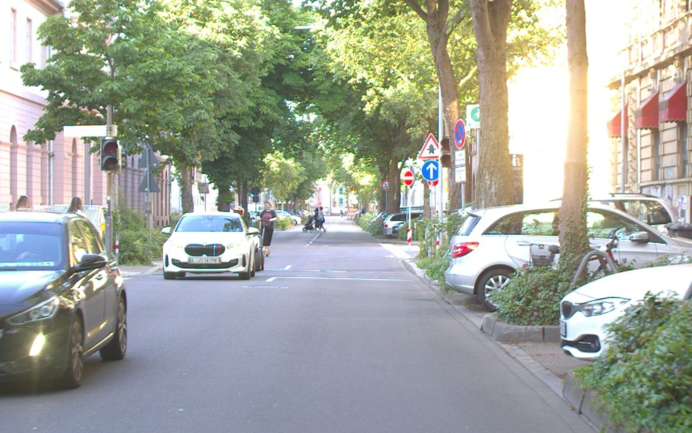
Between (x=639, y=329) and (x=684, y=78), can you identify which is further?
(x=684, y=78)

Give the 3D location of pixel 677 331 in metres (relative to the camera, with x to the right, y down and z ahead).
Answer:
(2.12, 0.73, 10.87)

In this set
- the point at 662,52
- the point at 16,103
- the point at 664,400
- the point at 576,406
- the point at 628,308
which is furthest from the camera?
the point at 16,103

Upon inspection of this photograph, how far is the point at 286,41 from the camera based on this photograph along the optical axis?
6835 centimetres

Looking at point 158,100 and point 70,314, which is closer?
point 70,314

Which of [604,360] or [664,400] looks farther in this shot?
[604,360]

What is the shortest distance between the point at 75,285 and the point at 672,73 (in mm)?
32619

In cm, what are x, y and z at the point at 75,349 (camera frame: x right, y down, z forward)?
(-215, 105, 1352)

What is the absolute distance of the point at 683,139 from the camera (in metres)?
43.2

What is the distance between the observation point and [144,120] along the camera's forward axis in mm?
47493

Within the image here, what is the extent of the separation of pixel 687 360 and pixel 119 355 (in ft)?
25.7

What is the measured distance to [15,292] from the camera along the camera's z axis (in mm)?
13627

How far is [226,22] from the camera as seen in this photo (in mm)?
65781

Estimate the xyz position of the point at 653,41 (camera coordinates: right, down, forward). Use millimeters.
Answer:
(8557, -4841, 47251)

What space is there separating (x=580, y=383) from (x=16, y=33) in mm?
46145

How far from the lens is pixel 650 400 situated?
10129 millimetres

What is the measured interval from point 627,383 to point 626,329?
1.40 meters

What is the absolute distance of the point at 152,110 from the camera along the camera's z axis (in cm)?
4556

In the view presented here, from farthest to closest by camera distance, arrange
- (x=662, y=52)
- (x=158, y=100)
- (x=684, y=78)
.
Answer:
1. (x=158, y=100)
2. (x=662, y=52)
3. (x=684, y=78)

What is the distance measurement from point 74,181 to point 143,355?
2037 inches

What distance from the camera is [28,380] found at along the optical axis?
13.3m

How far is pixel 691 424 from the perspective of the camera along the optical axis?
9.57 metres

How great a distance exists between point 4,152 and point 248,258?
23.5m
